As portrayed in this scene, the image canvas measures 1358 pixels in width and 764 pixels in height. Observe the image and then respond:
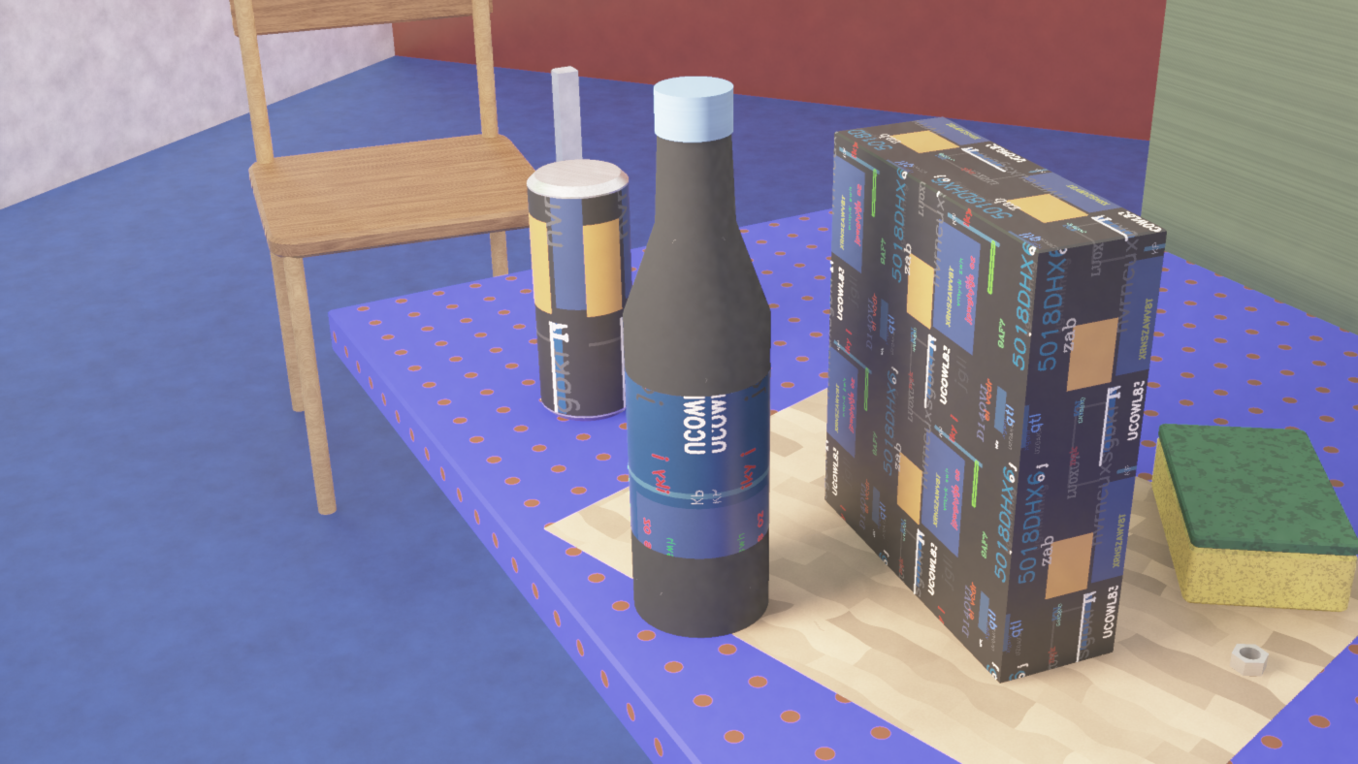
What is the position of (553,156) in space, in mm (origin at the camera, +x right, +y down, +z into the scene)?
(-331, -595, 4045)

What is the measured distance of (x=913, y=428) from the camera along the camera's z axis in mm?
652

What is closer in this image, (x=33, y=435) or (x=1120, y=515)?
(x=1120, y=515)

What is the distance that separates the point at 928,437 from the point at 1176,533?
0.138 m

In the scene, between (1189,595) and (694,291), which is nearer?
(694,291)

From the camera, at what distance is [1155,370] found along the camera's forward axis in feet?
2.887

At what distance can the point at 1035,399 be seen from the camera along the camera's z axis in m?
0.566

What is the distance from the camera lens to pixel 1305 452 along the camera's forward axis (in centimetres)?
71.8

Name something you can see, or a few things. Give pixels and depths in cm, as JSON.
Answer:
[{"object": "box", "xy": [987, 385], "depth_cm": 58.7}, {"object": "can", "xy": [580, 285], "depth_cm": 79.7}]

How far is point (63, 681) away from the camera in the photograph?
2036 millimetres

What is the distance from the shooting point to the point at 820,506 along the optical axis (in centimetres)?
75.0

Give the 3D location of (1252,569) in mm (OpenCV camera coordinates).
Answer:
(245, 80, 656)

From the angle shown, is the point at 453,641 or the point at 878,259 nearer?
the point at 878,259

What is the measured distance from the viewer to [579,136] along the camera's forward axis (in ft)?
11.990

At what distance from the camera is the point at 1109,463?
1.945 ft

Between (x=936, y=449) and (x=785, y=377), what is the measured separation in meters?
0.252

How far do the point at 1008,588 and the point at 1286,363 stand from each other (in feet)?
1.225

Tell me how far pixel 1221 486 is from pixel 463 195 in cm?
180.8
